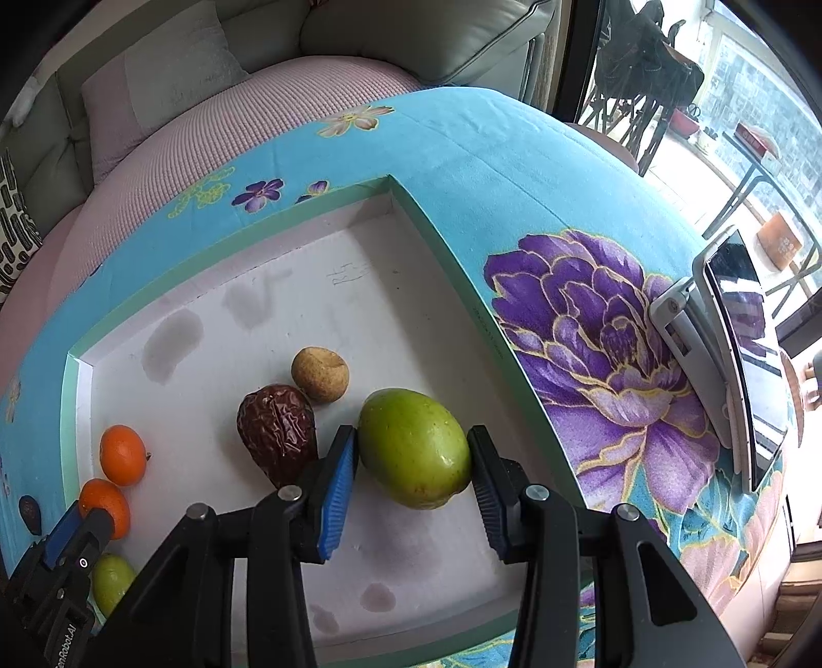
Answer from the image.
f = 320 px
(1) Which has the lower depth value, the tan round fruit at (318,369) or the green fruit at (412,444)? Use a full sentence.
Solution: Between the tan round fruit at (318,369) and the green fruit at (412,444), the one closer to the camera is the green fruit.
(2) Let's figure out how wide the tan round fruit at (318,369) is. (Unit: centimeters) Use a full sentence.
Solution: From the image, the width of the tan round fruit at (318,369) is estimated at 2.7cm.
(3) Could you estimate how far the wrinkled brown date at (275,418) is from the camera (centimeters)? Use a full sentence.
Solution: The wrinkled brown date at (275,418) lies at roughly 11.8cm from the camera.
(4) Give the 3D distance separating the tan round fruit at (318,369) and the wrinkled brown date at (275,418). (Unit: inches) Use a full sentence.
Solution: The estimated distance from the wrinkled brown date at (275,418) to the tan round fruit at (318,369) is 1.1in.
